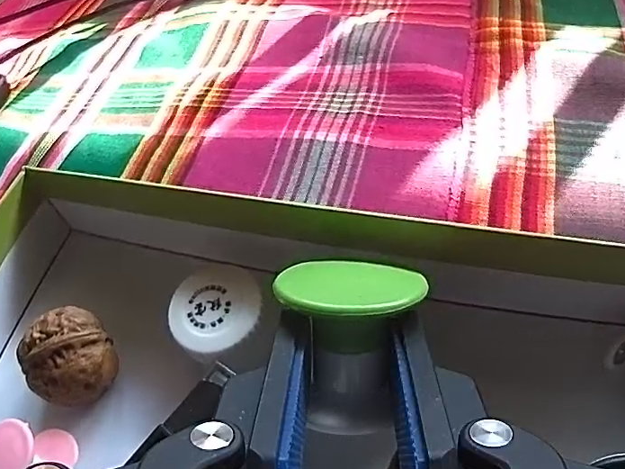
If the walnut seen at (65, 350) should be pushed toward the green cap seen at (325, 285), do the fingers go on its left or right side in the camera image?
left
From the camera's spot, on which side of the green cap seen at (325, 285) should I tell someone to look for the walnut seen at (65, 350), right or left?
left
